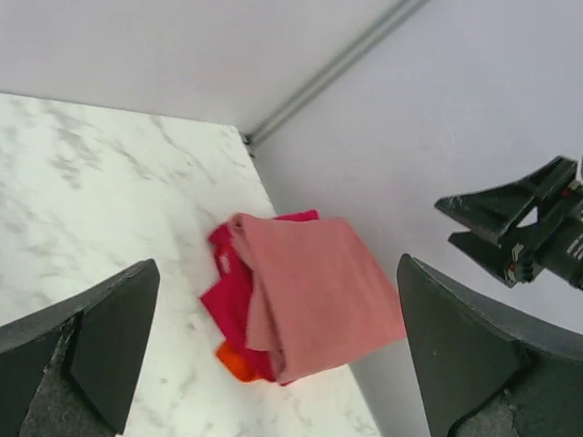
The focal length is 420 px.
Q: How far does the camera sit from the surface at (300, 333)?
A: about 500 millimetres
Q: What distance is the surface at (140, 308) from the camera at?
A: about 128 millimetres
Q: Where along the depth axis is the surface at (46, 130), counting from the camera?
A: about 513 millimetres
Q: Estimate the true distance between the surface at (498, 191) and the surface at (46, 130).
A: about 526 millimetres
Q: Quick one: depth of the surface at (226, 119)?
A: about 792 millimetres
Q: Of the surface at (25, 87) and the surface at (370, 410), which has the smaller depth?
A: the surface at (25, 87)
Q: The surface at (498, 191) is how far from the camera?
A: about 407 millimetres
